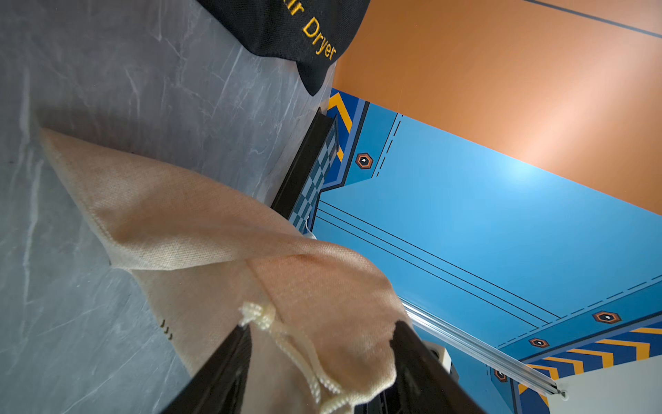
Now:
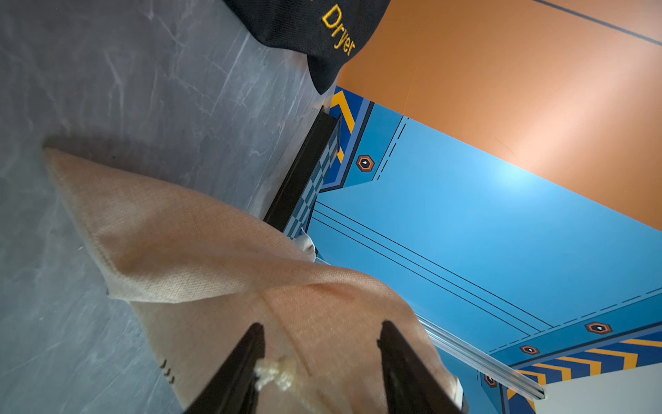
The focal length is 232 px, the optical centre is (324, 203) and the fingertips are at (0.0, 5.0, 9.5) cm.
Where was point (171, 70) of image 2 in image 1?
[177, 81]
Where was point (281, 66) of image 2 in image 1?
[275, 72]
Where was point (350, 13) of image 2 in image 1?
[327, 23]
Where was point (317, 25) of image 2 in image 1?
[298, 35]
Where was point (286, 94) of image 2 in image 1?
[281, 98]
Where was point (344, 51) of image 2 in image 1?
[326, 56]
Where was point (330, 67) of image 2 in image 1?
[315, 70]
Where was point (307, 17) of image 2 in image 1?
[290, 29]
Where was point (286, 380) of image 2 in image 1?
[266, 322]
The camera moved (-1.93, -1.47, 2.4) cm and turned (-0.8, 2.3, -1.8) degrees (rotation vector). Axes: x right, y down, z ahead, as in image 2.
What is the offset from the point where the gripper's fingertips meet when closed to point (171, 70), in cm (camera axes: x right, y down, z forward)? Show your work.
Match in image 1: (177, 81)
Lens distortion: small
Corrected for the turn = (177, 81) rotated by (0.8, -2.3, 1.8) degrees = (167, 69)
Shift in x = 167 - 171 = -4 px, too small to triangulate
Depth: about 13.8 cm
Right of the camera: about -9.1 cm
Down from the camera: about -7.4 cm
Offset = (right, down, depth) - fingertips = (-9.1, -7.4, 13.8) - (0.0, 5.0, 9.5) = (-9.1, -12.4, 4.3) cm
Between the fingers? no
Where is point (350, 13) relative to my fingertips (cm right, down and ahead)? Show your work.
Match in image 1: (327, 23)
Lens distortion: small
Corrected for the turn = (327, 23) rotated by (0.8, -2.3, 1.8) degrees = (323, 18)
Shift in x = 323 - 350 = -27 px
Pixels from centre = 323 - 324 = -1 px
Depth = (focal length * move right - pixels from centre * move ahead) / shift = (232 * (-1.93) - (-1) * 2.4) / (-27) = (-447.76 - (-2.4)) / (-27) = -445.36 / (-27) = 16.5 cm
Right of the camera: about 1.9 cm
Down from the camera: about -12.7 cm
Offset = (right, down, depth) - fingertips = (1.9, -12.7, 16.5) - (0.0, 5.0, 9.5) = (1.9, -17.7, 7.0) cm
Between the fingers? no
